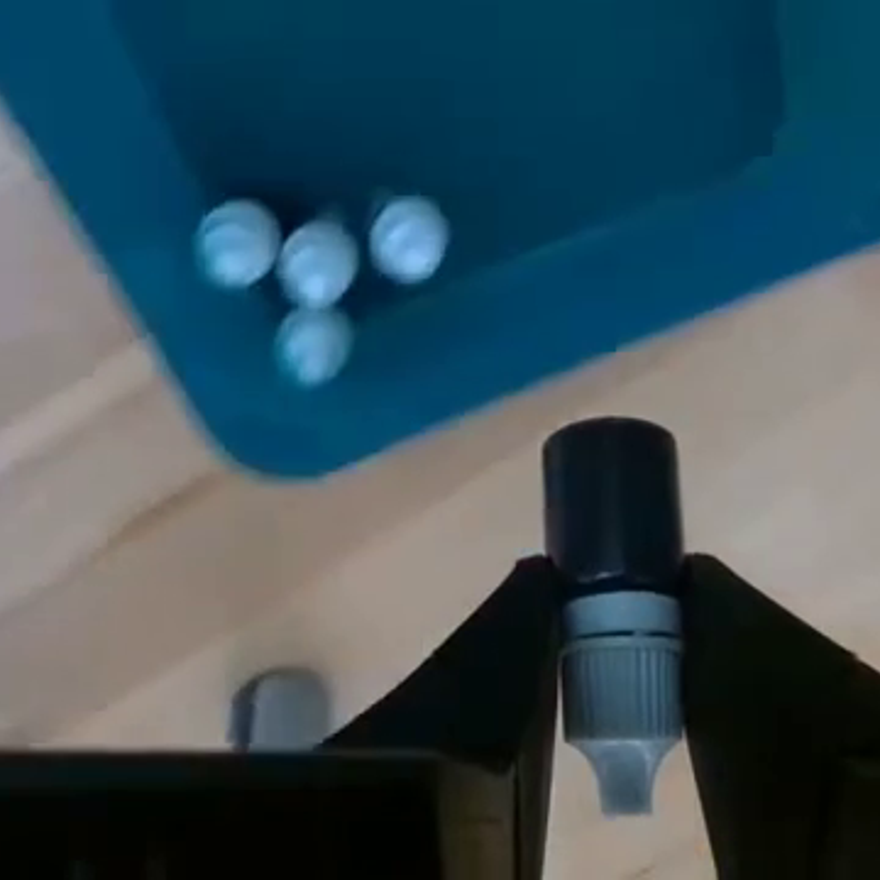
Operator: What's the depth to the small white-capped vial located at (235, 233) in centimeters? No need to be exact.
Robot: 18 centimetres
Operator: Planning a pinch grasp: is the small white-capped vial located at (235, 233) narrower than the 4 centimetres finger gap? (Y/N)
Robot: Y
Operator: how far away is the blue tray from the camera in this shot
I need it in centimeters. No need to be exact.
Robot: 23 centimetres
